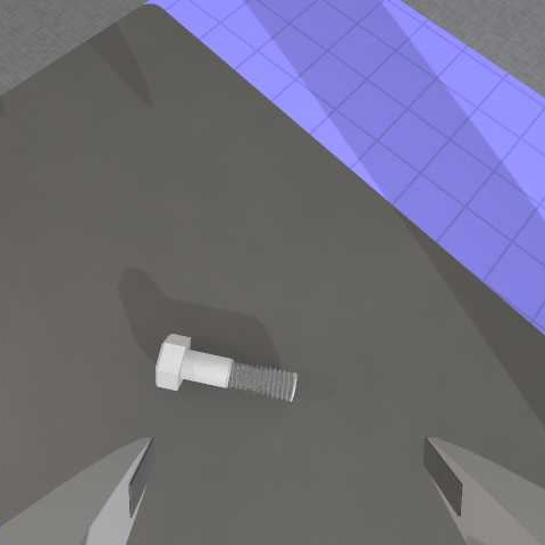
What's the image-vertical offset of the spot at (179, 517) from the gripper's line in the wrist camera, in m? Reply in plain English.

In the wrist view, the vertical jog that puts the tool tip in line with the spot at (179, 517) is 0.075 metres down.

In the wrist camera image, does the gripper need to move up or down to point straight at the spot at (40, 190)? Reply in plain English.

To face the spot at (40, 190) head-on, the arm should shift in its camera frame up.

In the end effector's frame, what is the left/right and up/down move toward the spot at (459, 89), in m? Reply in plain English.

Before approaching the spot at (459, 89), the arm must first move 0.137 metres to the right and 0.171 metres up.

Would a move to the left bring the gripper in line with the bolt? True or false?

True.

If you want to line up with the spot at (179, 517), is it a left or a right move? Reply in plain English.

Measured against the claw, the spot at (179, 517) lies left.

